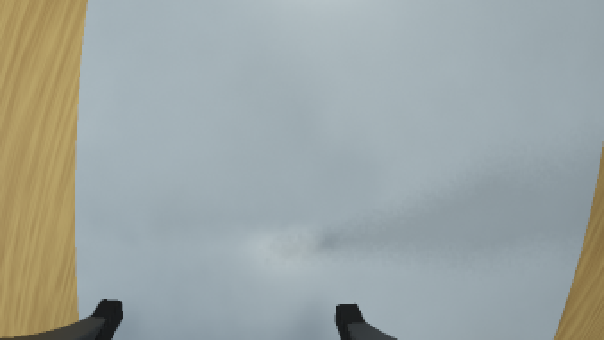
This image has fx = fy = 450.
I want to know how far point (192,67) is from the camera. Reply in plain English.
=> The estimated depth of point (192,67) from the camera is 0.164 m.
Find the distance between point (251,144) and the camera. Reply in plain English.
=> Point (251,144) lies at roughly 0.171 m from the camera.
What distance separates point (70,188) from the camera? Reply in plain English.
=> Relative to the camera, point (70,188) sits at a depth of 0.171 m.
Along the viewing direction, how far away is point (195,18)? Reply in plain English.
=> The z-distance from the camera to point (195,18) is 0.160 m.
What's the distance to point (186,59) from the camera position? Reply in plain English.
=> The distance from the camera to point (186,59) is 0.163 m.
